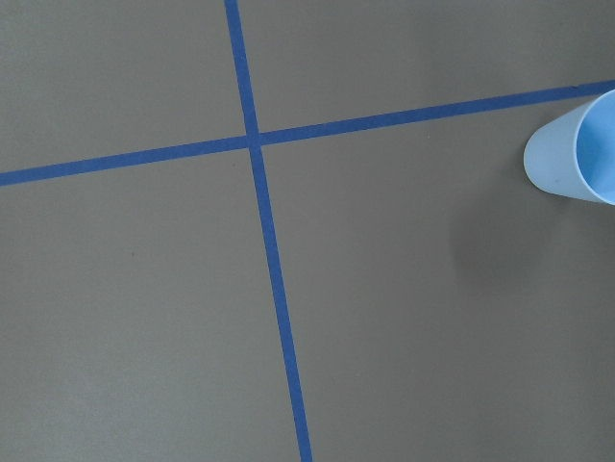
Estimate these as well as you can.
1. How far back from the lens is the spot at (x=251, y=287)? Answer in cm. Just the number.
37.0
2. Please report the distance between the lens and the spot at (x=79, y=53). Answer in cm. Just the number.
34.7
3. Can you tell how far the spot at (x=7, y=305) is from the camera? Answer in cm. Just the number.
36.2
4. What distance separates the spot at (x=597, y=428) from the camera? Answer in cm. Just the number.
39.7
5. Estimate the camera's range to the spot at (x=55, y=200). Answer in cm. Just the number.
35.6
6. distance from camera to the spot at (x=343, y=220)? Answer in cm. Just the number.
36.8
